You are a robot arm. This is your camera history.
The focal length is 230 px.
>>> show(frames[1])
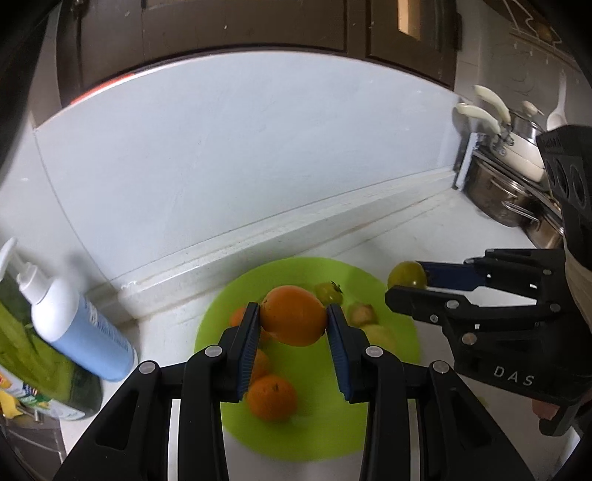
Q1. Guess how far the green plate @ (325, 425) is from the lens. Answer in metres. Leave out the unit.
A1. 0.150

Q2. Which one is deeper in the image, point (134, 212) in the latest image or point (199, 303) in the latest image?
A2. point (199, 303) in the latest image

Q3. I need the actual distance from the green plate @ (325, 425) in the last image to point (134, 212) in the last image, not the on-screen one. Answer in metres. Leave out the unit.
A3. 0.256

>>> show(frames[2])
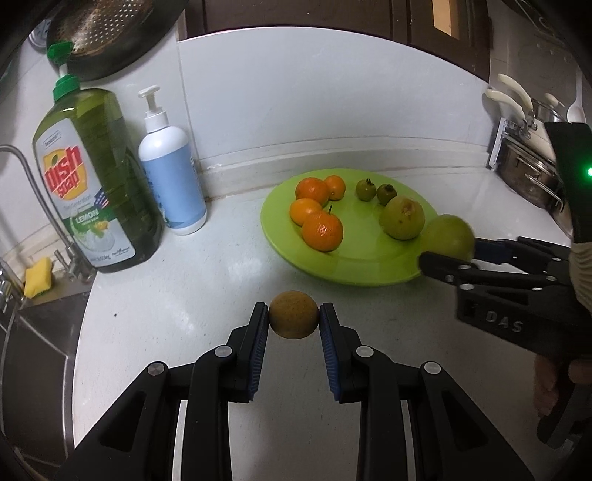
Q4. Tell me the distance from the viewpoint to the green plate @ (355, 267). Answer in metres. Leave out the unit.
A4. 0.205

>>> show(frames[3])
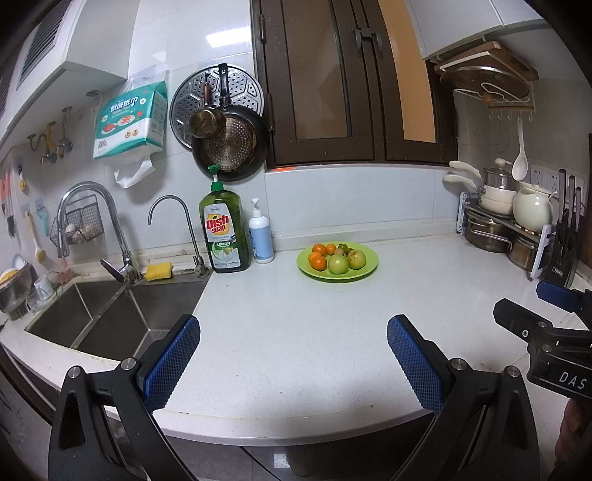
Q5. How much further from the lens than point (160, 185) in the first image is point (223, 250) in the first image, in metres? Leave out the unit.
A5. 0.077

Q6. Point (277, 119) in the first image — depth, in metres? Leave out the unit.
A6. 0.194

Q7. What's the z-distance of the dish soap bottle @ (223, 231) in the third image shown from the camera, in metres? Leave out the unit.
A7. 0.569

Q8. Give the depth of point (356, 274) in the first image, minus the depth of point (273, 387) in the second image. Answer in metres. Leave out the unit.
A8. 0.116

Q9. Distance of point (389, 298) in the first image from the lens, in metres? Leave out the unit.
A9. 0.132

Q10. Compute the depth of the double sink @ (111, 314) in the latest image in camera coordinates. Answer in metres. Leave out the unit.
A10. 0.511

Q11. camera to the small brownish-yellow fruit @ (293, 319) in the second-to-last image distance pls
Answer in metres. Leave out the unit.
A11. 0.110

